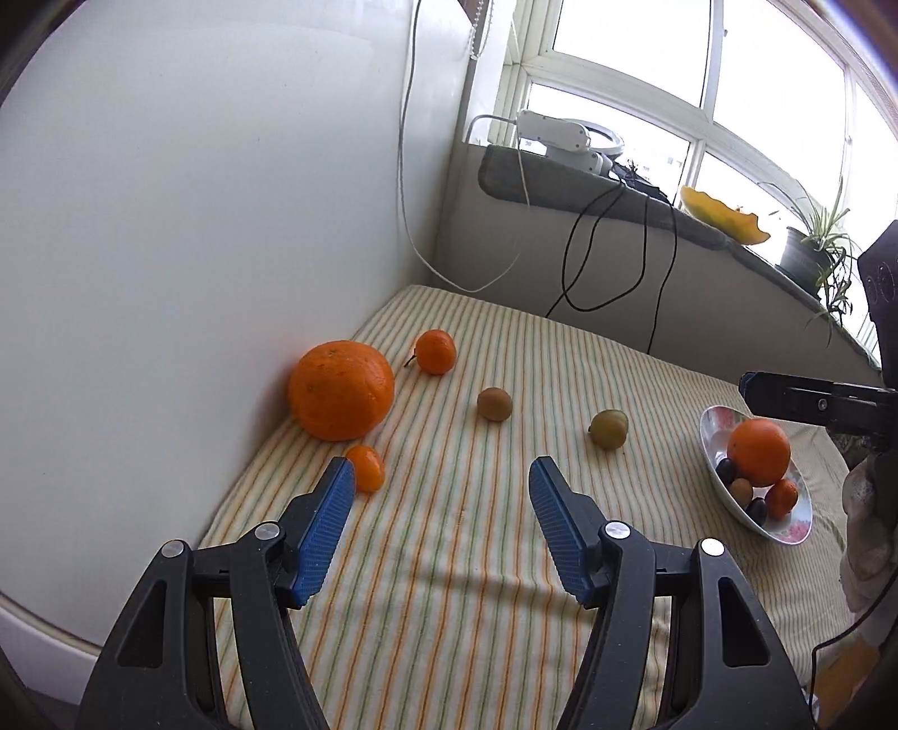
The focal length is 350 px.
Operator: A horizontal scan of the image sees the stemmed tangerine at pixel 435,351 before the greenish plum. At which edge, left or right, does the scan finish?
Robot: right
Operator: If the small tangerine at pixel 367,468 and the stemmed tangerine at pixel 435,351 were slid sideways until both sat on one line of sight from the camera, which would be hidden behind the other, the small tangerine at pixel 367,468 or the stemmed tangerine at pixel 435,351?
Robot: the stemmed tangerine
Operator: From the viewpoint of someone facing the lens, which side is the stemmed tangerine at pixel 435,351 on when compared to the greenish plum, left or right?
Robot: right
